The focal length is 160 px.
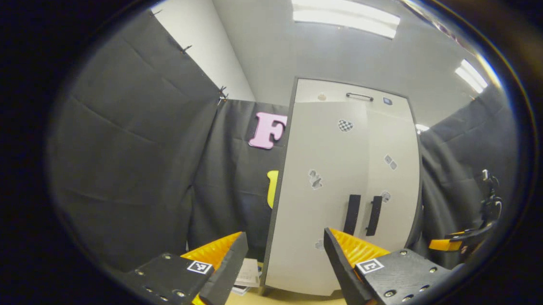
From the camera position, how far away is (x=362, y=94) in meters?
0.204

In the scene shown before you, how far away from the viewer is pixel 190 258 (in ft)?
0.233

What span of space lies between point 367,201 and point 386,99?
197 millimetres

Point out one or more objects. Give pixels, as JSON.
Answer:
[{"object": "pale grey cabinet", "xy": [329, 181]}]

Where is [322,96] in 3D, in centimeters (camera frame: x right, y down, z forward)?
(7.7, -9.8, 21.0)

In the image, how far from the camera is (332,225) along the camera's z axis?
0.152 metres

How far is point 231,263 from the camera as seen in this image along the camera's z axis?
7.9cm

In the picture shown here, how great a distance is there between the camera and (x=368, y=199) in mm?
155

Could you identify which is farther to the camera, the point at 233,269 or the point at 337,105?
the point at 337,105

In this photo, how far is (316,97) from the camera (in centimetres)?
21.1

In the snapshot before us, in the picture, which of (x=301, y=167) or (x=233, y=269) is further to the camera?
(x=301, y=167)

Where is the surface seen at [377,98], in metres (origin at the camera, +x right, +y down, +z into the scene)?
(0.175, -0.104, 0.198)

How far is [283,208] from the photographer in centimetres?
16.9

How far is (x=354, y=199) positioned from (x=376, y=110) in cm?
15.9

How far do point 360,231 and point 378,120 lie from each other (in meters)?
0.176

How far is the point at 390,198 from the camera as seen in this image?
0.492 ft

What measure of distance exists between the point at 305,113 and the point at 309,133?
33 millimetres
